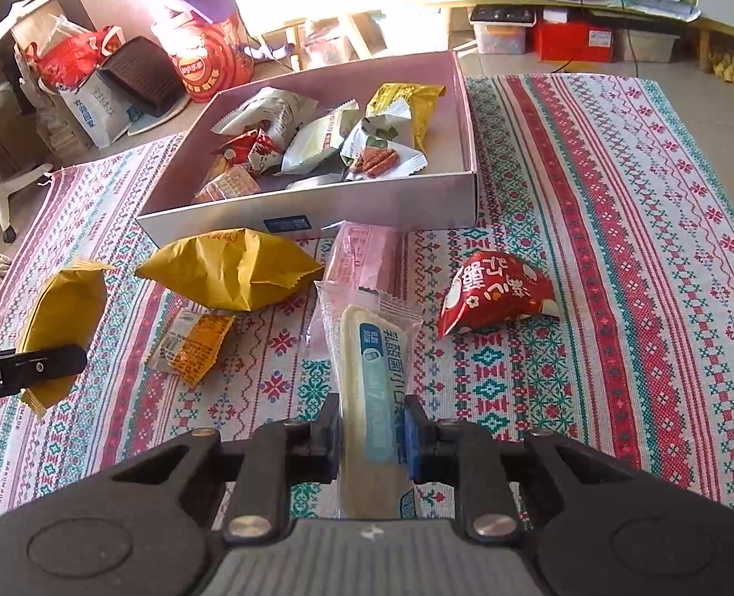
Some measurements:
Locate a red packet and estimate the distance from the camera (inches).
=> x=492, y=295, 7.7 inches
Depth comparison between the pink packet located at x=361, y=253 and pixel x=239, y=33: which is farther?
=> pixel x=239, y=33
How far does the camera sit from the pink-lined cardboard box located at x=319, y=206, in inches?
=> 10.1
